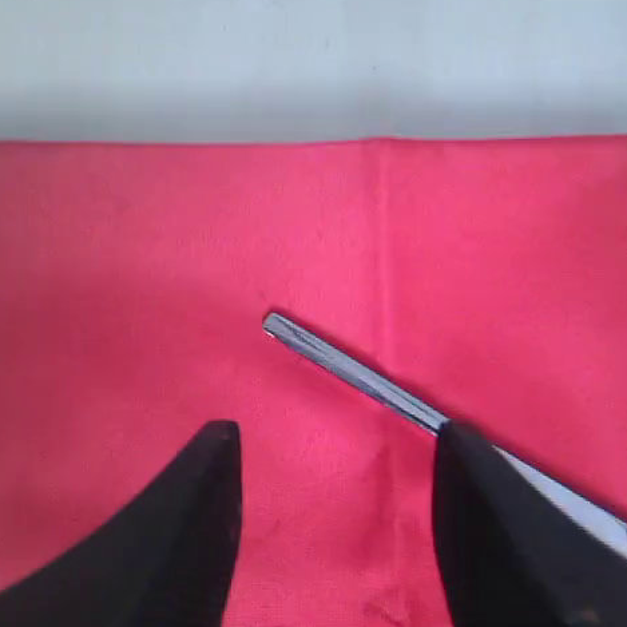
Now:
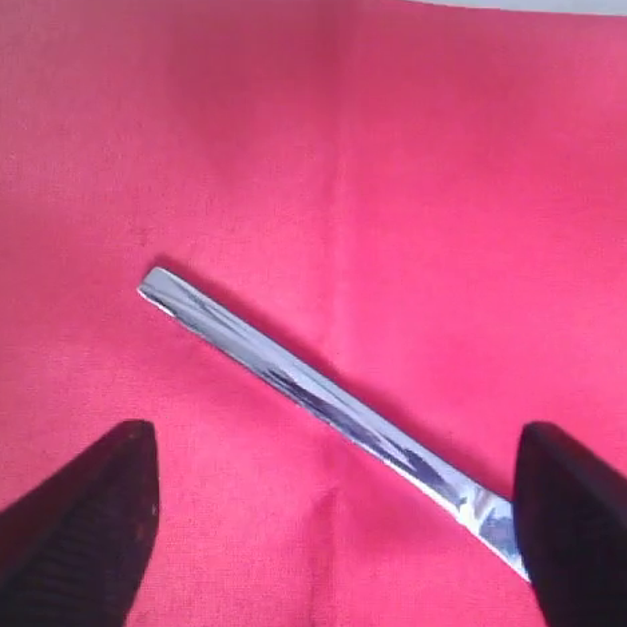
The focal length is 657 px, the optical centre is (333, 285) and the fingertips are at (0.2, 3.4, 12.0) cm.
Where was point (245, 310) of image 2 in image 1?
[328, 337]
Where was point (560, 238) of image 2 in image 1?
[528, 282]
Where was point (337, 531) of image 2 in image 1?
[392, 470]
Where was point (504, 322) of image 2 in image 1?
[495, 337]
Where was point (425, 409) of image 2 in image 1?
[447, 393]
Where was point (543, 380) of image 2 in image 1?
[522, 372]
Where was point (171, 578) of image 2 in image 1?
[294, 498]
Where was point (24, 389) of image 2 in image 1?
[195, 395]
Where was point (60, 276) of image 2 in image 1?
[213, 323]
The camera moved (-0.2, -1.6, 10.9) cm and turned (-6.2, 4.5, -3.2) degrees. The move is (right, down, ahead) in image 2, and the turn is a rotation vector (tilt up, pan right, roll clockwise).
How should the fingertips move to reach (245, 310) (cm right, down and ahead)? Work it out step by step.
Match in image 1: (328, 337)
Lens distortion: small
With the camera's turn undone = (328, 337) rotated by (6.2, -4.5, 3.2) degrees = (275, 264)
Shift in y = 264 - 310 = -46 px
Pixels from centre = 264 - 285 = -21 px
Depth = (focal length * move down - pixels from centre * move ahead) / shift = (657 * (-1.6) - (-21) * 10.9) / (-46) = (-1051.2 - (-228.9)) / (-46) = -822.3 / (-46) = 17.9 cm
Right of the camera = (x - centre x) * depth / focal length = (245 - 333) * 17.9 / 657 = -2.4 cm
Down from the camera = (y - centre y) * depth / focal length = (310 - 285) * 17.9 / 657 = 0.7 cm
Offset = (right, down, depth) - fingertips = (-2.4, 0.7, 17.9) - (0.2, 3.4, 12.0) = (-2.6, -2.7, 5.9) cm
Would closing now pinch that exact spot? no
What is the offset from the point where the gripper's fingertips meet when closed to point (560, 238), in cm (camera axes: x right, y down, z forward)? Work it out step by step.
Match in image 1: (528, 282)
Lens distortion: small
With the camera's turn undone = (528, 282) rotated by (6.2, -4.5, 3.2) degrees = (476, 221)
Shift in x = 476 - 560 = -84 px
Pixels from centre = 476 - 333 = 143 px
Depth = (focal length * move right - pixels from centre * move ahead) / shift = (657 * (-0.2) - 143 * 10.9) / (-84) = (-131.4 - 1558.7) / (-84) = -1690.1 / (-84) = 20.1 cm
Right of the camera = (x - centre x) * depth / focal length = (560 - 333) * 20.1 / 657 = 6.9 cm
Down from the camera = (y - centre y) * depth / focal length = (238 - 285) * 20.1 / 657 = -1.4 cm
Offset = (right, down, depth) - fingertips = (6.9, -1.4, 20.1) - (0.2, 3.4, 12.0) = (6.7, -4.8, 8.1) cm
Would closing now pinch that exact spot? no
